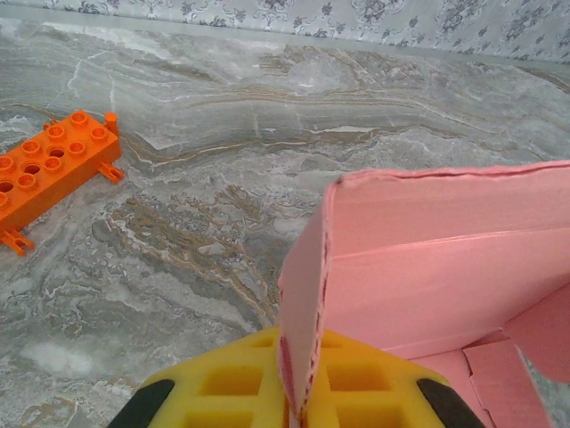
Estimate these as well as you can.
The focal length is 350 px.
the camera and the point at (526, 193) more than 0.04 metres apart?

Yep.

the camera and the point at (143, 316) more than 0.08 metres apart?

Yep.

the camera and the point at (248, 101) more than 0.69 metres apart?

Nope.

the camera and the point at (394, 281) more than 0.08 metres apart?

Yep.

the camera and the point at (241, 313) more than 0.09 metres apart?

Yep.

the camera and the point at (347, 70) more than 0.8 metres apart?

Nope.

